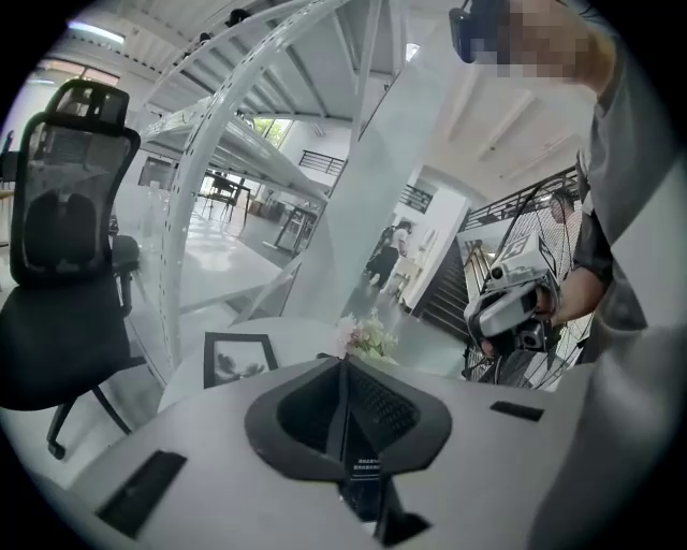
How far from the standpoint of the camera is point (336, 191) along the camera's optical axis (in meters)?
0.534

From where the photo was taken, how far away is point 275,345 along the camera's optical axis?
284mm

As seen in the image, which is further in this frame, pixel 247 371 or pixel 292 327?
pixel 292 327

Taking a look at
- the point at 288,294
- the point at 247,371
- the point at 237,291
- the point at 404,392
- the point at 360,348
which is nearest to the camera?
the point at 404,392

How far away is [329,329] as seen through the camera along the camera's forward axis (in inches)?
16.58

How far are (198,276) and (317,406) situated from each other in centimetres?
52.4

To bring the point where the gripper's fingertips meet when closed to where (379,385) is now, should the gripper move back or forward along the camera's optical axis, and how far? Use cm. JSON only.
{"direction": "back", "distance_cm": 3.5}

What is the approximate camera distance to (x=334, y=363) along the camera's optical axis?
99 mm

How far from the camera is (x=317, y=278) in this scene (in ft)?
1.954

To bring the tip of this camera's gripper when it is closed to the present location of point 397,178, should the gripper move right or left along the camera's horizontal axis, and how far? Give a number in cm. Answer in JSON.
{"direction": "right", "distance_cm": 17.9}

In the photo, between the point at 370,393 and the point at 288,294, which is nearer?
the point at 370,393

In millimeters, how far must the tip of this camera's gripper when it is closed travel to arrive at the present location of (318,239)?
508

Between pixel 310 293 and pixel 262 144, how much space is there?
1.610 ft

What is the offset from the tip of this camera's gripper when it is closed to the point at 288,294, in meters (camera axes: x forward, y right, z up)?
(0.526, -0.230, -0.024)

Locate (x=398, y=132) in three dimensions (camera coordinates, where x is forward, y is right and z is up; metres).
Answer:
(0.455, 0.202, 0.517)

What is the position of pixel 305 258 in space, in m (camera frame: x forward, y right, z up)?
(0.593, -0.140, 0.065)

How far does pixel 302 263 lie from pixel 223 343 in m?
0.414

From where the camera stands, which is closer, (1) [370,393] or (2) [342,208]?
(1) [370,393]

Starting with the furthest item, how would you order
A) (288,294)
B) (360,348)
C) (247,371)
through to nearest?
(288,294) > (360,348) > (247,371)

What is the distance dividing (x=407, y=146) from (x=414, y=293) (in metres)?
2.120

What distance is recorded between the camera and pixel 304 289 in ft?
2.013

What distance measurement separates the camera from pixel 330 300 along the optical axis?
598 millimetres

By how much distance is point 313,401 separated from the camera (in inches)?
3.05

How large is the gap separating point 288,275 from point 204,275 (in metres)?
0.311

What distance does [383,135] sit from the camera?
467 millimetres

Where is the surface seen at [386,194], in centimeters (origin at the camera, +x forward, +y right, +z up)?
(50.5, 14.9, 27.4)

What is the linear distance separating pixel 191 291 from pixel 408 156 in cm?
78.4
